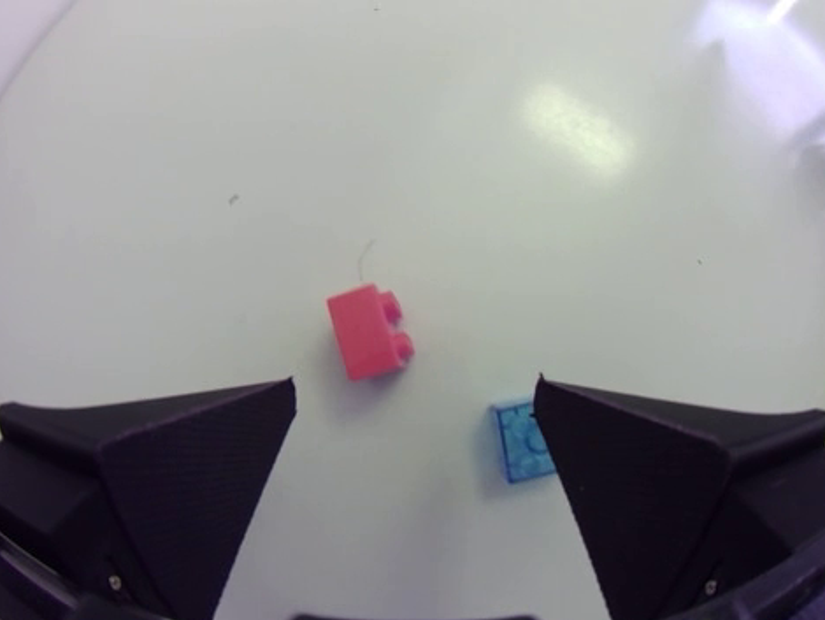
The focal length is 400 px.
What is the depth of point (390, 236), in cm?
17.7
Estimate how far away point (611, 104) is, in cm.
18.3
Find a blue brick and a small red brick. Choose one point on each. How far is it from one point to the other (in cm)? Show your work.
Blue brick: pixel (522, 438), depth ~ 13.9 cm
Small red brick: pixel (369, 334), depth ~ 14.0 cm
Gap in the image plane ~ 7.0 cm
Depth gap = 14.0 - 13.9 = 0.1 cm
Total distance = sqrt(gap in the image plane**2 + depth gap**2) = sqrt(7.0**2 + 0.1**2) = 7.0 cm
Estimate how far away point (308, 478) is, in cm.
16.0
